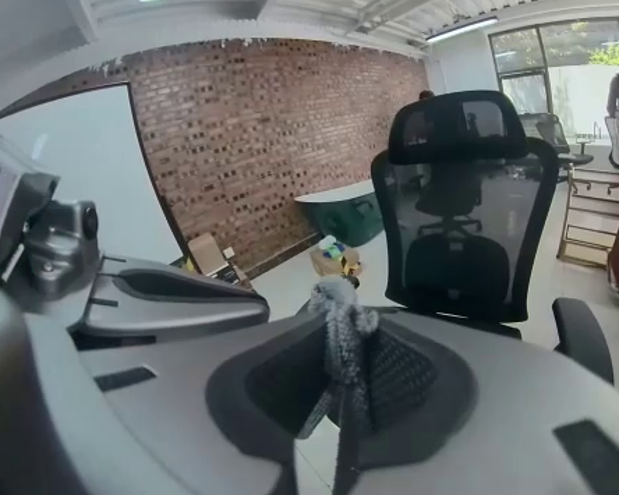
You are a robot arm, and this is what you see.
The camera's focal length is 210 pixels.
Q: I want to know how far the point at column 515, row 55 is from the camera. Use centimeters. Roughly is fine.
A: Roughly 142 centimeters.
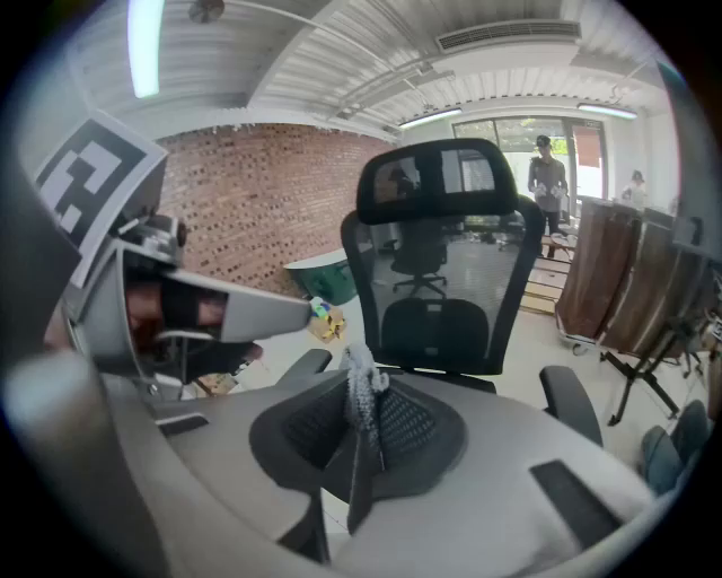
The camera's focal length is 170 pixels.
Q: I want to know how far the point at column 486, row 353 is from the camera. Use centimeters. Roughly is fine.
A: Roughly 39 centimeters.
